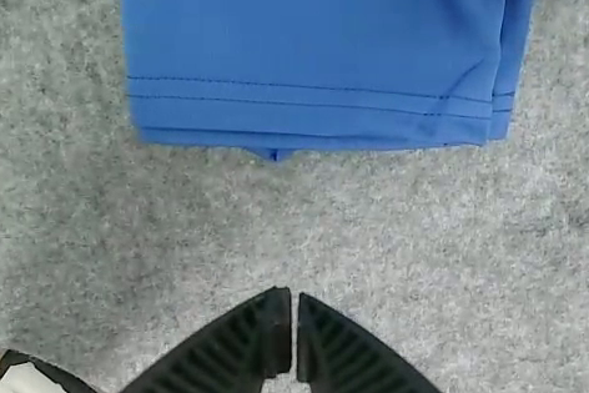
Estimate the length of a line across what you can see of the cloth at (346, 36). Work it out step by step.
Real size ≈ 14.9 cm
Edges: (125, 36), (525, 36)
Apparent size = 525 − 125 = 400 px
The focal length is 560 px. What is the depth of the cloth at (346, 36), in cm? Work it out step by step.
Depth = focal length × real size ÷ apparent size = 560 × 14.9 ÷ 400 = 20.9 cm
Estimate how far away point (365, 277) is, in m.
0.263
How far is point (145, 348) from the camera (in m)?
0.259
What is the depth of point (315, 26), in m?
0.202
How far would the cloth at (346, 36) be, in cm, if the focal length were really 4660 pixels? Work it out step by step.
Depth = focal length × real size ÷ apparent size = 4660 × 14.9 ÷ 400 = 173.6 cm
